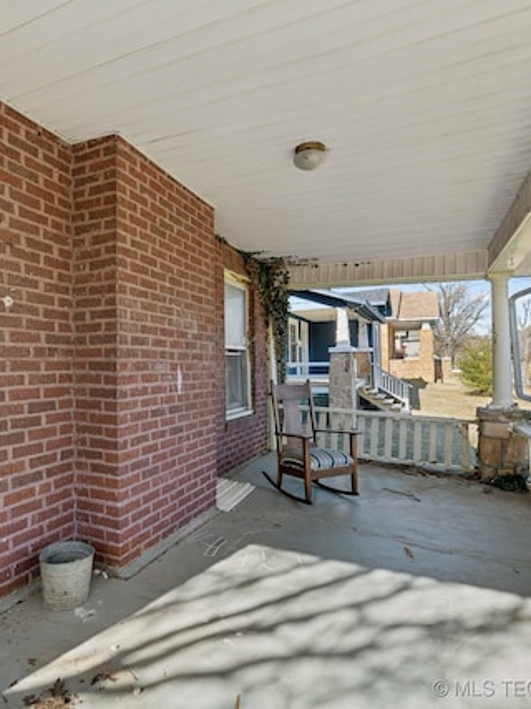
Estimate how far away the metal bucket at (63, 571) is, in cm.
229.3
